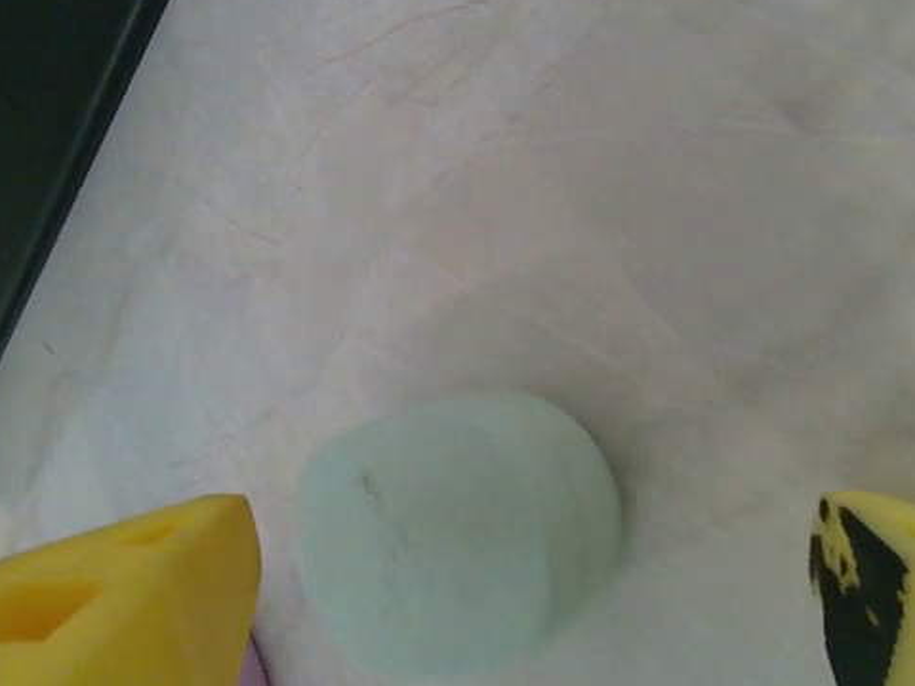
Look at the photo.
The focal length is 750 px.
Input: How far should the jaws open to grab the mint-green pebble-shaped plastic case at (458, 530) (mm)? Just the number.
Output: 38
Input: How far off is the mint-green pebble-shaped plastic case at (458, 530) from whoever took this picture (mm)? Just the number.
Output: 106
